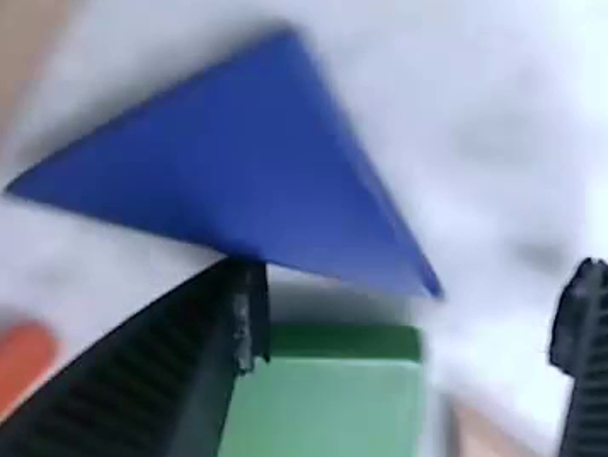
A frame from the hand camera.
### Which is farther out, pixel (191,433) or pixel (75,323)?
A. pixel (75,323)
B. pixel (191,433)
A

